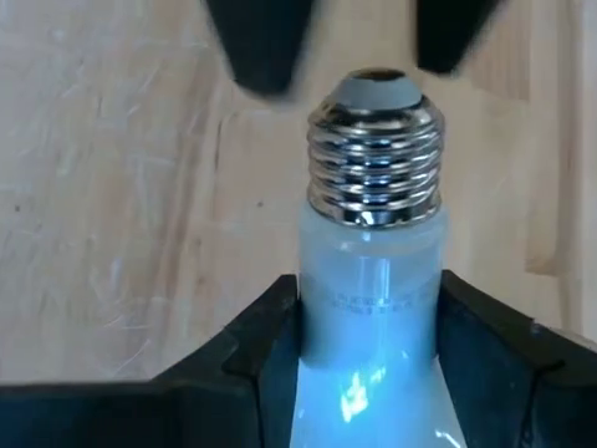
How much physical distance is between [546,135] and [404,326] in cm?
21.9

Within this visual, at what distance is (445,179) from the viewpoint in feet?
0.712

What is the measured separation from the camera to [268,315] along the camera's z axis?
0.258 ft

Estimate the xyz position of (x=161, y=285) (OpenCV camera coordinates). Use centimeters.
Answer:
(-5.9, 2.6, 17.8)

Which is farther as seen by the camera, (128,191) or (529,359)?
(128,191)

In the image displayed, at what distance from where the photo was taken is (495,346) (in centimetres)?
6.9

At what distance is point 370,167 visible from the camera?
73mm

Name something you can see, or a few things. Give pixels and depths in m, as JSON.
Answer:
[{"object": "lightbulb", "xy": [368, 336], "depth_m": 0.083}]

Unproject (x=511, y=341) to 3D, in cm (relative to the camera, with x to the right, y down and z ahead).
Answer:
(3.6, 2.0, 6.5)

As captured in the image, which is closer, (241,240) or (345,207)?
(345,207)

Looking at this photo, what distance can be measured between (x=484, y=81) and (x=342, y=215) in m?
0.204

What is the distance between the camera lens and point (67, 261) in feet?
0.559

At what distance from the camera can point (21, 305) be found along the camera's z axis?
0.165 m

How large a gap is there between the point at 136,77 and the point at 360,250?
15.4cm

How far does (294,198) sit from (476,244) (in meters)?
0.106

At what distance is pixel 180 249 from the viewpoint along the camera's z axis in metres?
0.181

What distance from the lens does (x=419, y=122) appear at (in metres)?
0.074

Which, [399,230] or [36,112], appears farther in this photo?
[36,112]
